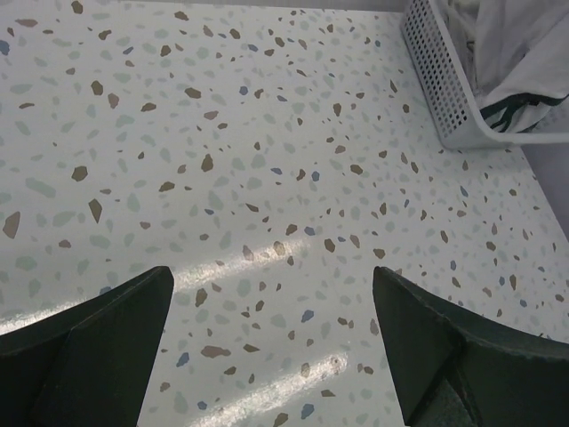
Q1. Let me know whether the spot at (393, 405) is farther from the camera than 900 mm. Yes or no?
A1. No.

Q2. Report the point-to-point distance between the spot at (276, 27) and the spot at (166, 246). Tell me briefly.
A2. About 388 mm apart.

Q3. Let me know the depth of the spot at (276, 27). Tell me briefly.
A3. Roughly 546 mm from the viewpoint.

